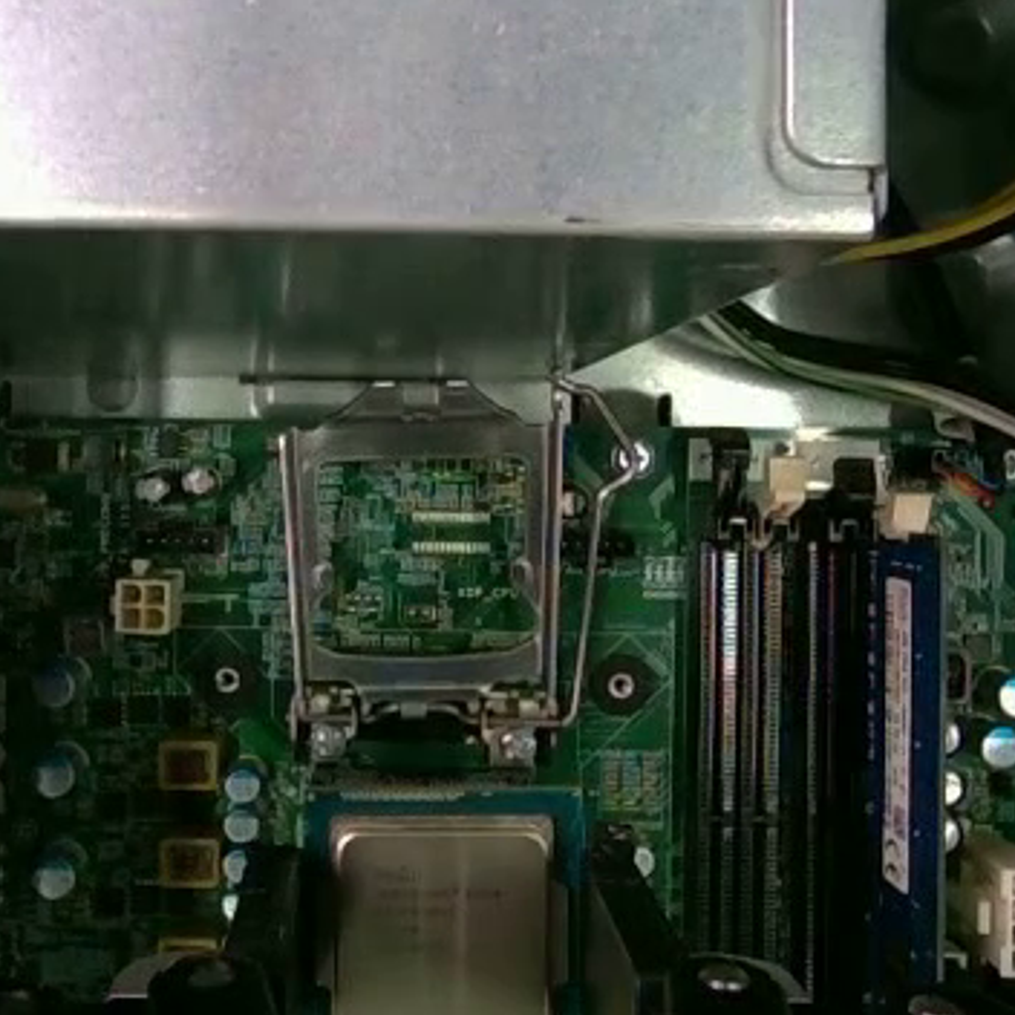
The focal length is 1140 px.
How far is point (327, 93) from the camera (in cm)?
7.8
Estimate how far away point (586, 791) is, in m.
0.217
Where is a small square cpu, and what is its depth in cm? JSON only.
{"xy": [445, 895], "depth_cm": 15.1}
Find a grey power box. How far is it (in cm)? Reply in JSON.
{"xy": [393, 53], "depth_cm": 7.8}
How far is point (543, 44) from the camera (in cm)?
7.7
